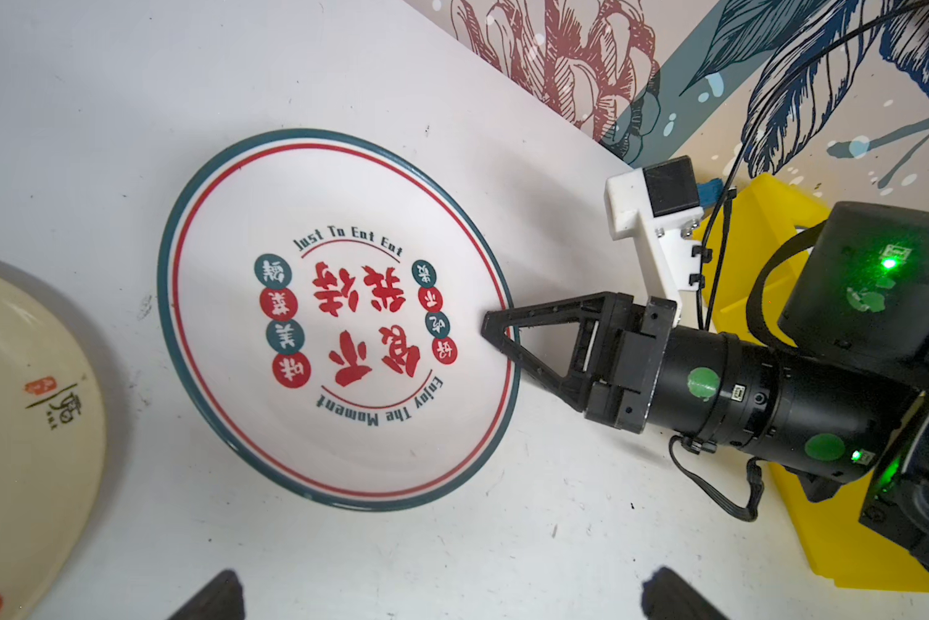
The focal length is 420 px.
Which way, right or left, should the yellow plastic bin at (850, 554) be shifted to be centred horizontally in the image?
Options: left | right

left

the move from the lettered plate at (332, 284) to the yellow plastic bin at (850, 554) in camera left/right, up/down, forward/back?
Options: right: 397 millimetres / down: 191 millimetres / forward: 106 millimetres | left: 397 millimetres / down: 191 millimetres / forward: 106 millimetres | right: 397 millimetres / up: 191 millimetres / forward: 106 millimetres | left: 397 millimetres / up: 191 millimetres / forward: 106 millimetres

right: 397 millimetres / down: 191 millimetres / forward: 106 millimetres

